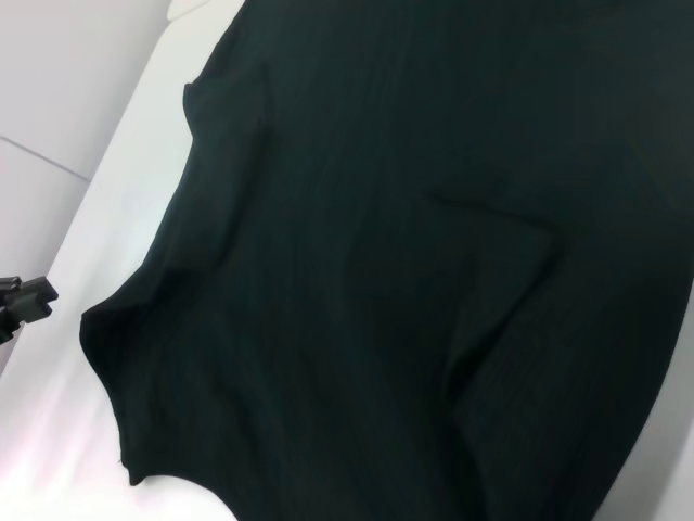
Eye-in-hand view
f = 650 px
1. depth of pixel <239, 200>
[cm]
About 50.7 cm
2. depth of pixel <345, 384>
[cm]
About 38.2 cm
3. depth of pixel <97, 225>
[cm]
About 71.9 cm
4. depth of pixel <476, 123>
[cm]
About 36.0 cm
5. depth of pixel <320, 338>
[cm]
About 40.8 cm
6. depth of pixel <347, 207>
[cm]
About 41.6 cm
